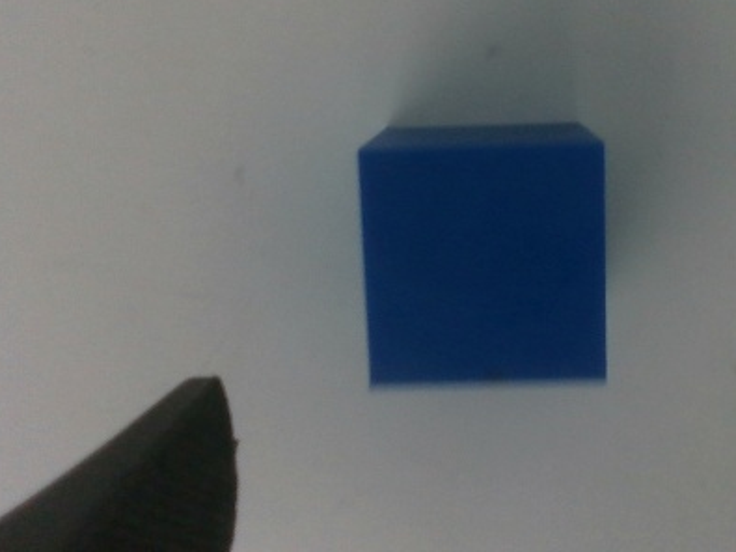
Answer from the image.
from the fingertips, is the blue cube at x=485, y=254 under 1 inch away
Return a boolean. false
